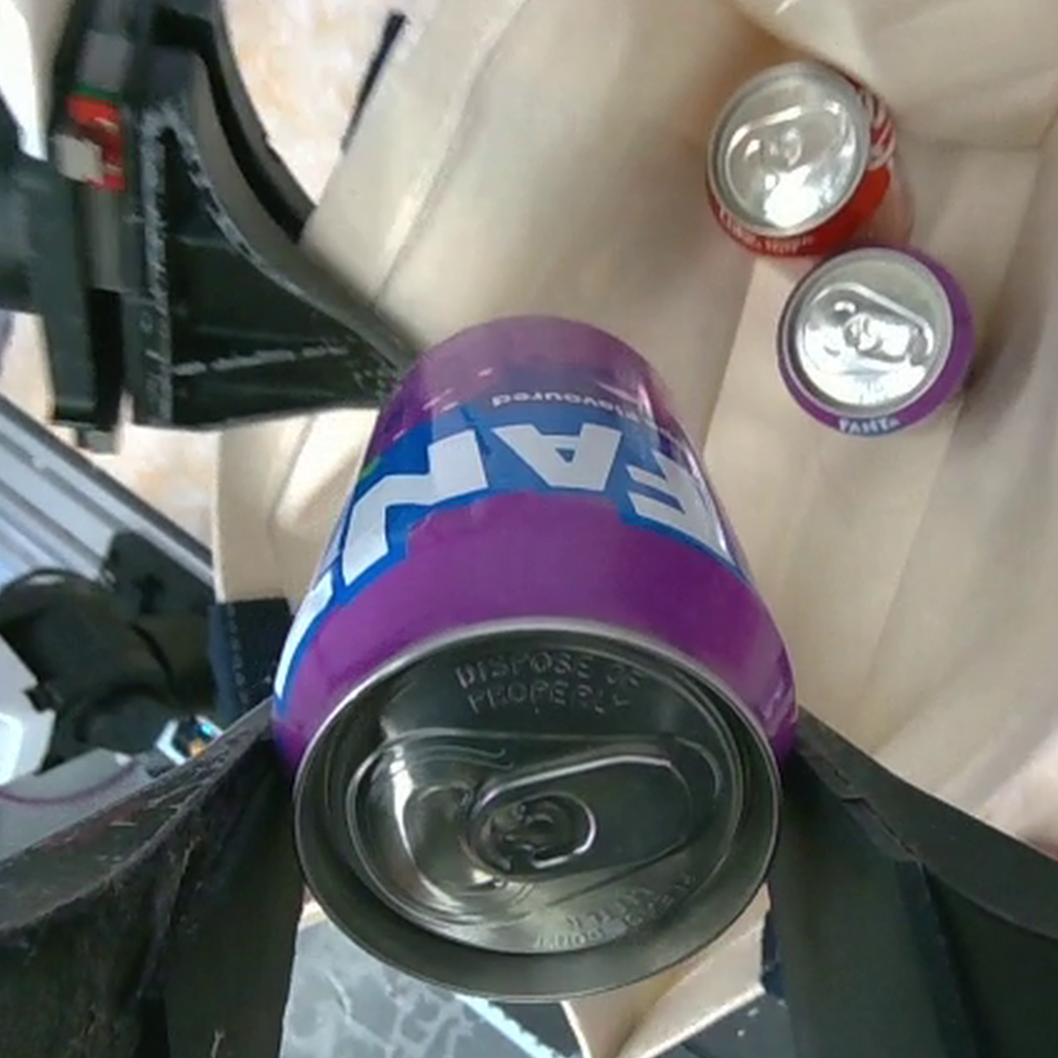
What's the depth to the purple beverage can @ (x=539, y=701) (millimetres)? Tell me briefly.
From the lens, the purple beverage can @ (x=539, y=701) is about 105 mm away.
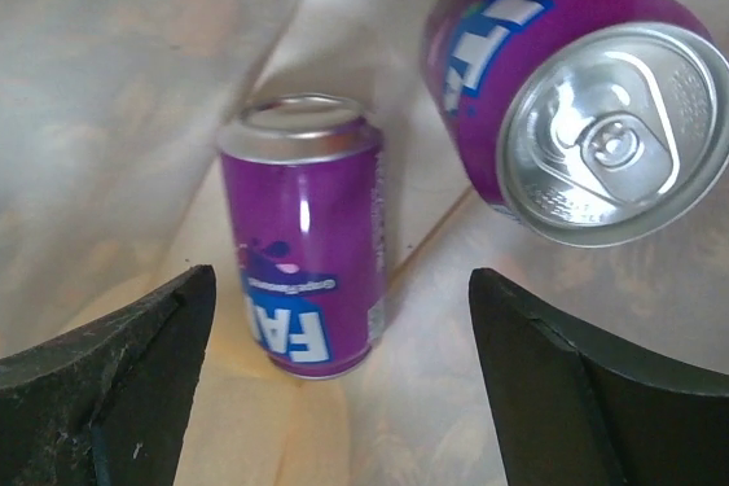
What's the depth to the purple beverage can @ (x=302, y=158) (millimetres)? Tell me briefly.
From the lens, the purple beverage can @ (x=302, y=158) is about 177 mm away.
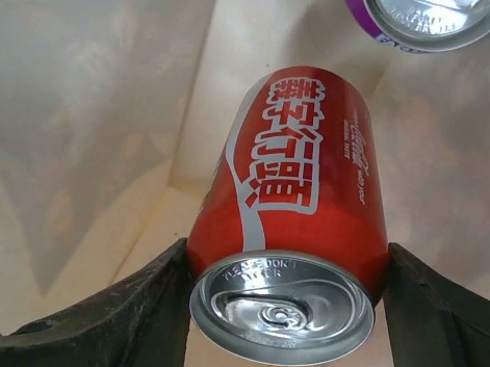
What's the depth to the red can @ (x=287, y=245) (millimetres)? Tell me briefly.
From the lens, the red can @ (x=287, y=245) is about 105 mm away.
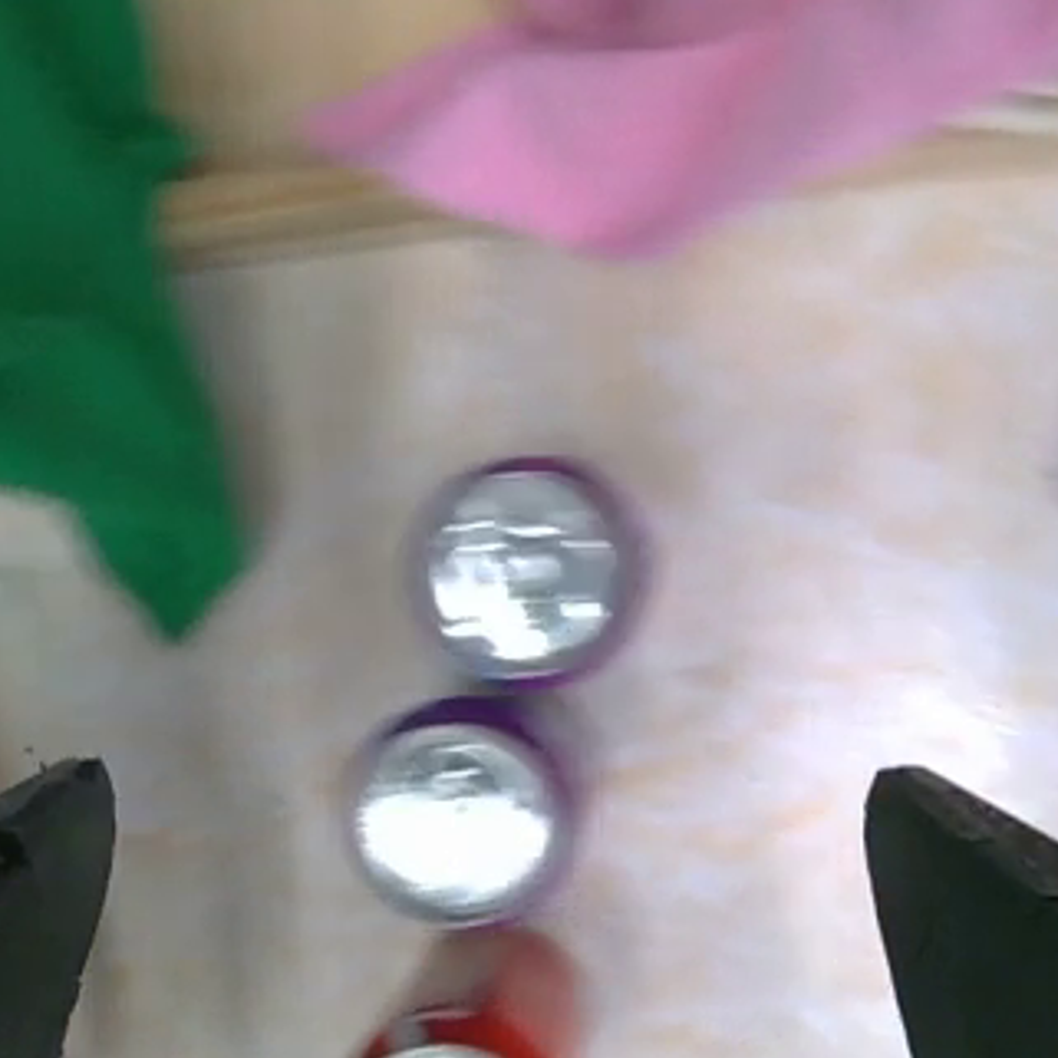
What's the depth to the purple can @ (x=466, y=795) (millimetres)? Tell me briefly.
From the lens, the purple can @ (x=466, y=795) is about 344 mm away.
